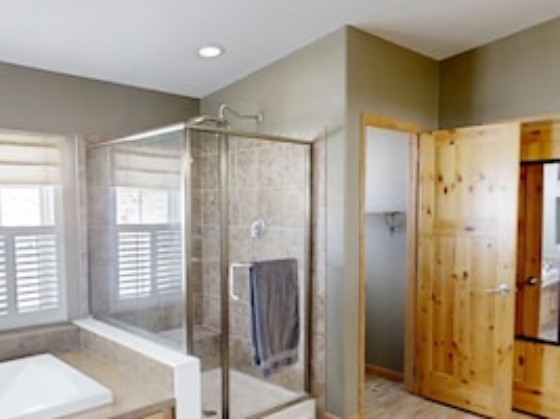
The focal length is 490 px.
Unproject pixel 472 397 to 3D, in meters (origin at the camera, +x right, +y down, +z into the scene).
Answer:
(1.36, 1.34, 3.42)

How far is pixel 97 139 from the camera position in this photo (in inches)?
137

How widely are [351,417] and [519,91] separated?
250 centimetres

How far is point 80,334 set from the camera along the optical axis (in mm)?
3288

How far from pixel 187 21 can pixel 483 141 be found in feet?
6.87

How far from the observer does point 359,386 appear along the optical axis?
3222 millimetres

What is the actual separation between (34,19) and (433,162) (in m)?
2.76

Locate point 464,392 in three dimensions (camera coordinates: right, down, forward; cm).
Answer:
(132, 133, 347)

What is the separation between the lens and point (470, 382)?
344cm

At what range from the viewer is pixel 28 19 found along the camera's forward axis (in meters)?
2.60

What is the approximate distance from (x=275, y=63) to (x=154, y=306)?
1879 mm

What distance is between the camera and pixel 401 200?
4031 millimetres

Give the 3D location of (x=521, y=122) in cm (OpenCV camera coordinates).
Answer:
(158, -56, 332)

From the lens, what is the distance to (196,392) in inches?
99.2

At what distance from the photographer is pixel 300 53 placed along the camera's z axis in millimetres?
3334

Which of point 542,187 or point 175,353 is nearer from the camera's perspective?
point 175,353

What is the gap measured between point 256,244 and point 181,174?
2.36ft

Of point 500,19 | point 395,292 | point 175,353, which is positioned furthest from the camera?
point 395,292

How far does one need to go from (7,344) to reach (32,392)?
0.44 metres

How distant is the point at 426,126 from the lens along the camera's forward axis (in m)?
3.75

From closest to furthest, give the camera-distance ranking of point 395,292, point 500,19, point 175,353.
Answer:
point 175,353
point 500,19
point 395,292
